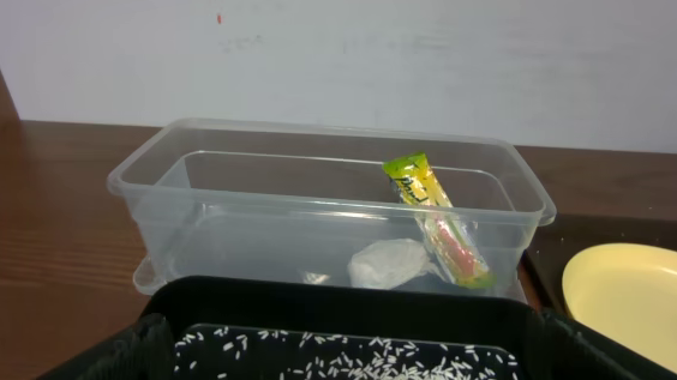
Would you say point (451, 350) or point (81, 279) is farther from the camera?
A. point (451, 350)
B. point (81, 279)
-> B. point (81, 279)
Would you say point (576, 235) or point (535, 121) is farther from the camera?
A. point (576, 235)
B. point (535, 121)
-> B. point (535, 121)
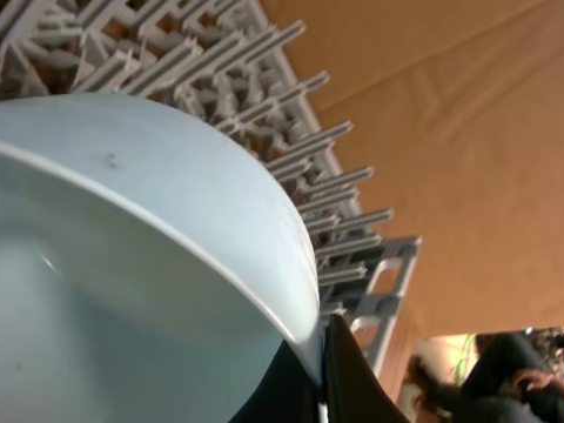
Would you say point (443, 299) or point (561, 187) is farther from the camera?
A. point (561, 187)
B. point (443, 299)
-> B. point (443, 299)
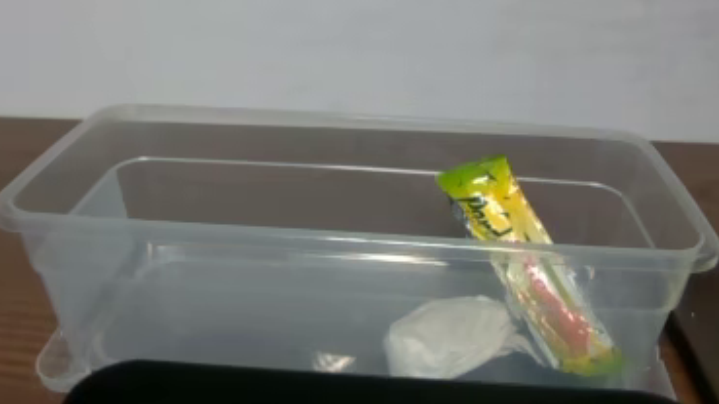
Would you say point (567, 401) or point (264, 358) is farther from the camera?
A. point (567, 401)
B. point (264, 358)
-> B. point (264, 358)
